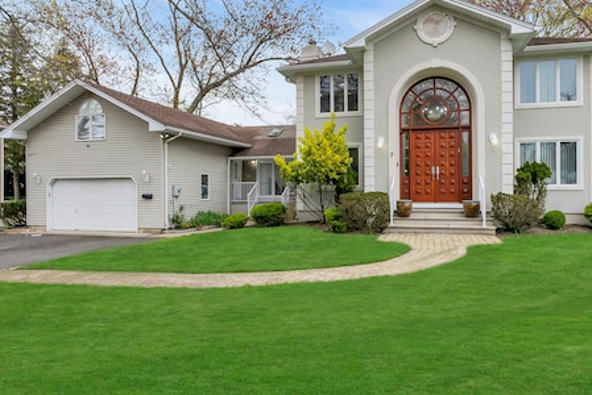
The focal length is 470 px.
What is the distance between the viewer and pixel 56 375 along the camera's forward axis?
4172 millimetres

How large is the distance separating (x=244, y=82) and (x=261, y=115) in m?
2.21

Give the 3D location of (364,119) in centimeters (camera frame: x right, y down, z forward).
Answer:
(223, -254, 1489)

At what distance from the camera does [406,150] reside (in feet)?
49.8

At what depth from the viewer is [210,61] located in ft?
92.0

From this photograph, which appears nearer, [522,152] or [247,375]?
[247,375]

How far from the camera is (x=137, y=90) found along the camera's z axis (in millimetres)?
29581

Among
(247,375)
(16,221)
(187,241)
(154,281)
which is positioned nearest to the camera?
(247,375)

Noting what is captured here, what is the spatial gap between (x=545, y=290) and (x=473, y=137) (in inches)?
319

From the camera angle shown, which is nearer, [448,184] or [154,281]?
[154,281]

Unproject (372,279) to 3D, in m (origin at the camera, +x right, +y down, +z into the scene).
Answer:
(1.35, 1.44, 8.17)

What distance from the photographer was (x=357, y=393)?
139 inches

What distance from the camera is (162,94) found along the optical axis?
30073 mm

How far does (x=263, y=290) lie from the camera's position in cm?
771

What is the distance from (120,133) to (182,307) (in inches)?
493

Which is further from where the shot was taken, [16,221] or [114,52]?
[114,52]

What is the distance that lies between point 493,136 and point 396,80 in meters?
3.47

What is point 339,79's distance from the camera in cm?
1667

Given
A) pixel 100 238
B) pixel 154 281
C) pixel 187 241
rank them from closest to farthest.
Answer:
pixel 154 281, pixel 187 241, pixel 100 238

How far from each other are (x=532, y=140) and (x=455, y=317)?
428 inches

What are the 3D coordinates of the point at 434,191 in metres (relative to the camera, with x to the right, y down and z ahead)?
(4.53, -0.20, 14.98)

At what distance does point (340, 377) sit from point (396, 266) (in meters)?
5.58

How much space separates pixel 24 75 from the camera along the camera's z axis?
218 inches
